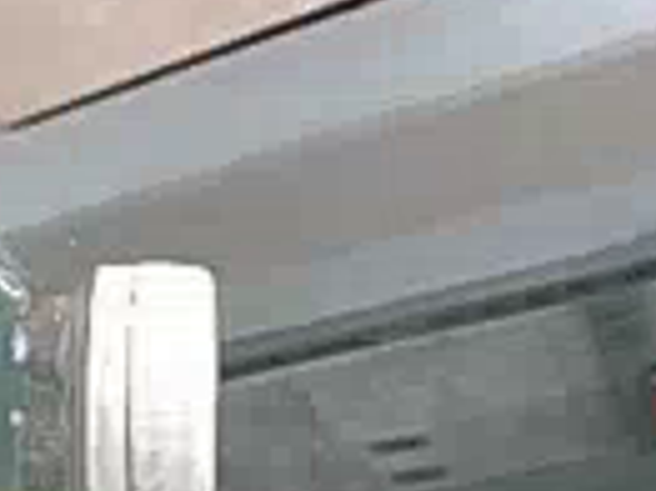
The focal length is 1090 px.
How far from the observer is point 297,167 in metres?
0.283

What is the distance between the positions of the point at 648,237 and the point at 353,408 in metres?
0.128

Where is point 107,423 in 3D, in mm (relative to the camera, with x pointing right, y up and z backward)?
(-27, -21, -128)

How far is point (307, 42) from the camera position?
0.948 feet

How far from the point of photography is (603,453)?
17.48 inches

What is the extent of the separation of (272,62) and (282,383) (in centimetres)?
12.8

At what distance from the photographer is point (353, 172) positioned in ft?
0.936

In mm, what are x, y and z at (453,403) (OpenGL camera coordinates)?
(44, -58, -397)

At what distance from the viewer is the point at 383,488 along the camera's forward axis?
1.523 feet

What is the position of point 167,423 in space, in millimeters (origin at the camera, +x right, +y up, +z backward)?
(-20, -22, -130)

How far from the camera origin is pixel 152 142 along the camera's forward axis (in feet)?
0.963

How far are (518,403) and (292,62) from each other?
17.2cm

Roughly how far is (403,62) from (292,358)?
0.405 feet

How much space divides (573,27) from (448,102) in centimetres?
3.2

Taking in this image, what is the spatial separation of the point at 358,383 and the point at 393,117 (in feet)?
0.440

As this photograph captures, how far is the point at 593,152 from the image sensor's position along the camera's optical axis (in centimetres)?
28.6

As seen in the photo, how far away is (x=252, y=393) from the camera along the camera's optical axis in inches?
15.03

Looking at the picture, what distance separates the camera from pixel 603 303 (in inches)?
13.63
